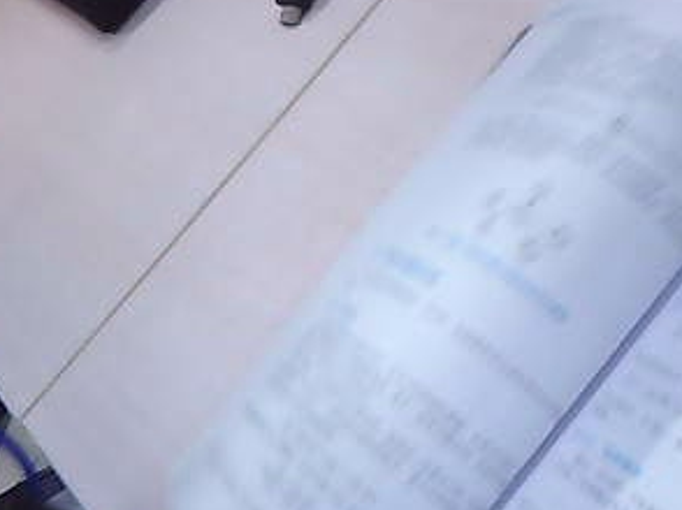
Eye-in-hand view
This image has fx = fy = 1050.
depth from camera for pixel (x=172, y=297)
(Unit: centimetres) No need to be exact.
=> ~54 centimetres.
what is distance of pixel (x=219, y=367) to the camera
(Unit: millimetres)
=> ~490 millimetres.
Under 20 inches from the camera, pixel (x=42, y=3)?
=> No.
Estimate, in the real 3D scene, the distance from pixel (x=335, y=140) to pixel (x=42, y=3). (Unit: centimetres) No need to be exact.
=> ~38 centimetres.
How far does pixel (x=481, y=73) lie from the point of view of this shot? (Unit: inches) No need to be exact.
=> ~19 inches.
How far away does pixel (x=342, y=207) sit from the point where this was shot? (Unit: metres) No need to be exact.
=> ~0.50 metres.
